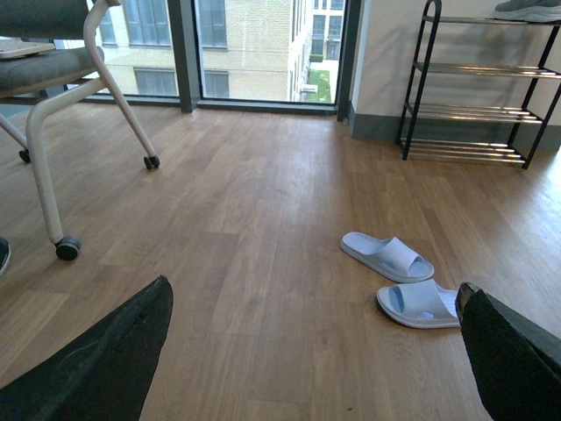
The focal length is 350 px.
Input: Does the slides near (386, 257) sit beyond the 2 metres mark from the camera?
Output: No.
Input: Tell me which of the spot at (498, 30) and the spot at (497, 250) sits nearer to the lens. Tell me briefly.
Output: The closer one is the spot at (497, 250).
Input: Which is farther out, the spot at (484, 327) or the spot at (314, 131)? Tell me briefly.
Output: I'd go with the spot at (314, 131).
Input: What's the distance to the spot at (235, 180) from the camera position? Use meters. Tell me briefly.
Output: Its depth is about 1.21 metres.
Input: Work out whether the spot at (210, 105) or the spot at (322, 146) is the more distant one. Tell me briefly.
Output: The spot at (210, 105) is farther.
